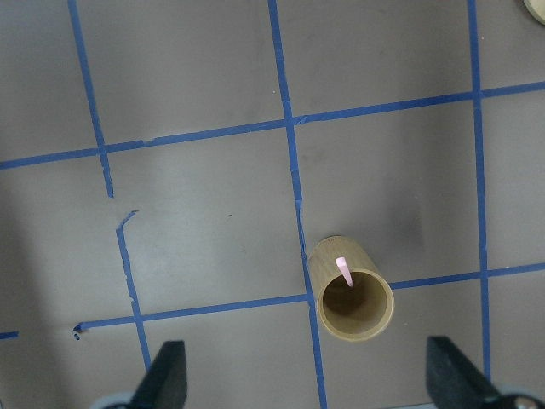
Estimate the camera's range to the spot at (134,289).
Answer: approximately 54.9 centimetres
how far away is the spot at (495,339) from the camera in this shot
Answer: approximately 55.5 centimetres
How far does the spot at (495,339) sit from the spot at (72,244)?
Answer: approximately 60.4 centimetres
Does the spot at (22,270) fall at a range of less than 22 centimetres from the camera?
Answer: no
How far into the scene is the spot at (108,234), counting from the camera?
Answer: approximately 53.5 centimetres
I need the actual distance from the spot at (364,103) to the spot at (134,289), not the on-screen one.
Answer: approximately 39.8 centimetres
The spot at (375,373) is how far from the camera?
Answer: approximately 56.8 centimetres
